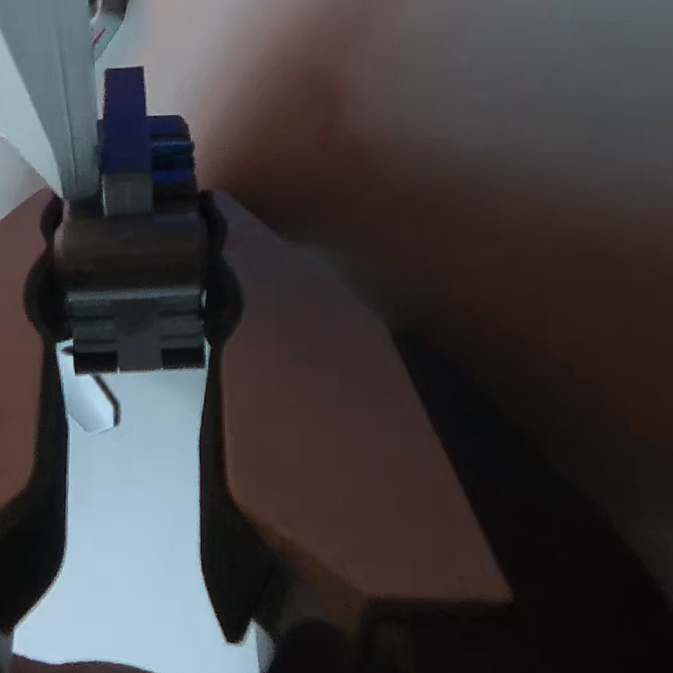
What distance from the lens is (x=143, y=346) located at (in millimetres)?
114

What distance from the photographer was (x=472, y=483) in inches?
3.27

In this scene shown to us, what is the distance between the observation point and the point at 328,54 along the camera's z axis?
0.133 meters

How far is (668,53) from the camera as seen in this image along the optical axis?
4.02 inches

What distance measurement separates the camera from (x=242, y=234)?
0.371ft

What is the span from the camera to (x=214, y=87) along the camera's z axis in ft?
0.493
